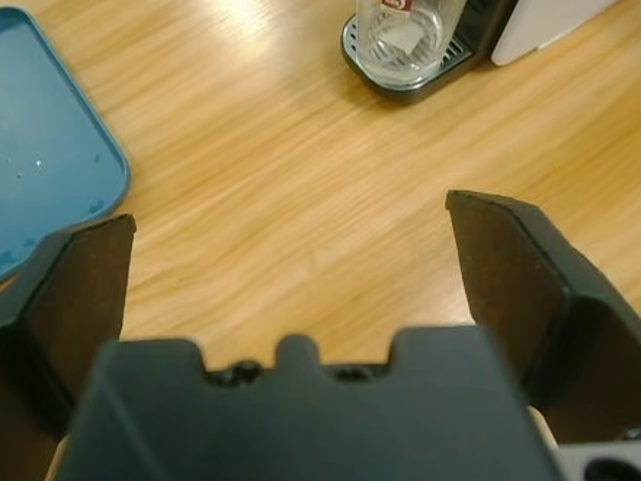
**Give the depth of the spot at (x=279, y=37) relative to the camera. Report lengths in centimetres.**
Approx. 36.7 centimetres.

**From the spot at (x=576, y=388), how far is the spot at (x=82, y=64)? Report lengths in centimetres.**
Approx. 41.3 centimetres.

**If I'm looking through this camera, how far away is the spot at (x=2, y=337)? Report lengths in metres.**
Approx. 0.069 metres.

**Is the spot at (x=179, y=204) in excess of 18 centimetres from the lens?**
Yes.

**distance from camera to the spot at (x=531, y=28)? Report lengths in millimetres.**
Approx. 321 millimetres.

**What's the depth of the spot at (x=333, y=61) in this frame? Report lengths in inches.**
Approx. 14.1 inches.

